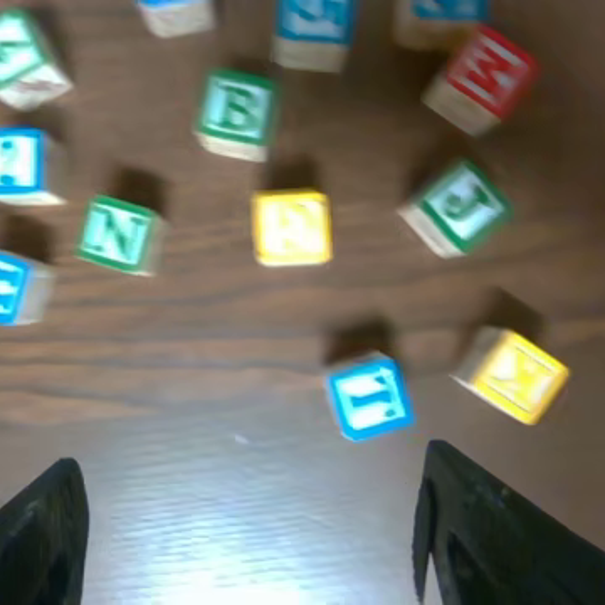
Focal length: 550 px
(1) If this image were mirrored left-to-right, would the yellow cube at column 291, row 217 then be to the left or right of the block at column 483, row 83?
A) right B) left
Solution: A)
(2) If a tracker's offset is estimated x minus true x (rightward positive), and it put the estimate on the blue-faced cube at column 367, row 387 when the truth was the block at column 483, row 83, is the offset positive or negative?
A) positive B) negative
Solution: B)
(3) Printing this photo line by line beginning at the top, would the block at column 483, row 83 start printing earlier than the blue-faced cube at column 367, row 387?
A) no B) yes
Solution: B)
